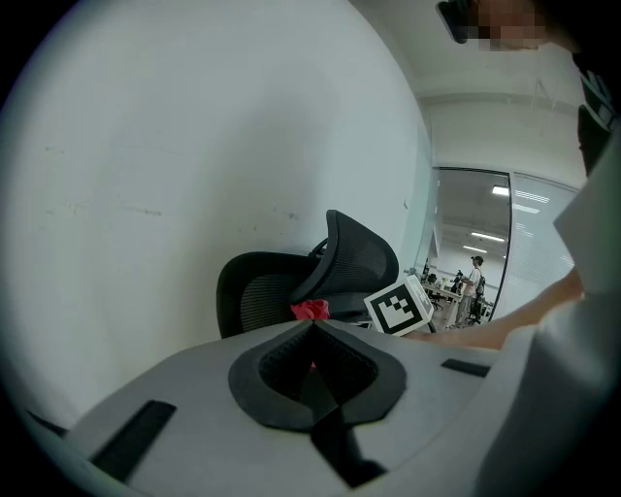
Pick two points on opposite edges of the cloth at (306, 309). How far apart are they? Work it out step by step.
Physical span ≈ 6.5 cm
Edges: (291, 311), (327, 308)
Apparent span = √((327 - 291)² + (311 - 308)²) = 36 px
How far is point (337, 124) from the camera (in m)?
0.363
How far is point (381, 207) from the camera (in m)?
0.617
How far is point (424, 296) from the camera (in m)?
0.174
